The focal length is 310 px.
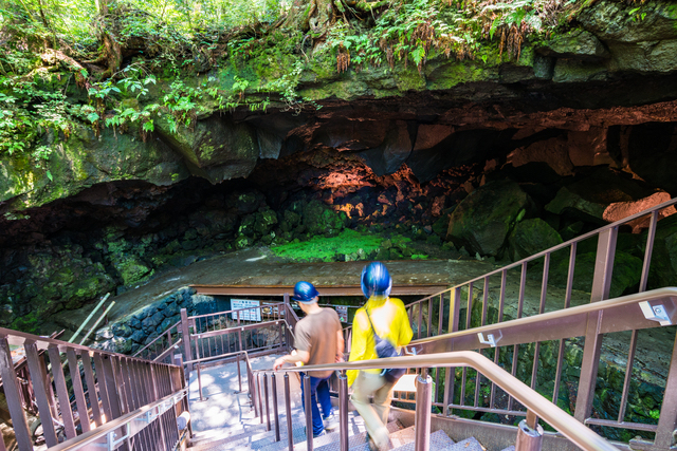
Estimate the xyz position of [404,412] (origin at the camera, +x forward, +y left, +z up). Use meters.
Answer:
(3.13, -0.66, -1.87)

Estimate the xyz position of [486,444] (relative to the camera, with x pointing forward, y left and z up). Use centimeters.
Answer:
(219, -103, -153)

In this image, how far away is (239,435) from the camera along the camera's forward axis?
12.1 feet

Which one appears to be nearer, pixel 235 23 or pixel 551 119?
pixel 235 23

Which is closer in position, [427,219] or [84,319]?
[84,319]

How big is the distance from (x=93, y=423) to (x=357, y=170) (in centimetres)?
1230

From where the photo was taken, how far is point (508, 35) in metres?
4.91

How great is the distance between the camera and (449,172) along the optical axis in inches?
511

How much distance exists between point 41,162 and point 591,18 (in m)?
9.88

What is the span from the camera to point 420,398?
1044 mm

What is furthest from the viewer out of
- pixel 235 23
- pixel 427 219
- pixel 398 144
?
pixel 427 219

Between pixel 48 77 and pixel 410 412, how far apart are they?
8510 millimetres

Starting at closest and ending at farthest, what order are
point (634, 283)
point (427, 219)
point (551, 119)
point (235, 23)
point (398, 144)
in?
point (634, 283)
point (235, 23)
point (551, 119)
point (398, 144)
point (427, 219)

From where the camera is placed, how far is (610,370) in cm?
374

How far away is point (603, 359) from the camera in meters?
3.82

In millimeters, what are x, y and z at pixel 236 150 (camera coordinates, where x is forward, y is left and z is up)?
(8016, 2610, 1920)

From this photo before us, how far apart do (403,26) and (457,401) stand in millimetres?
7101

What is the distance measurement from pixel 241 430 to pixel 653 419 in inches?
186

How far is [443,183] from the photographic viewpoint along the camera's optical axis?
516 inches

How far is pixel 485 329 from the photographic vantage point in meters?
2.18

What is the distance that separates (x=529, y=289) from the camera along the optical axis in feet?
20.5

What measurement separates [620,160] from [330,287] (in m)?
9.05

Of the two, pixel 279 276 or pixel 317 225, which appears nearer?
pixel 279 276
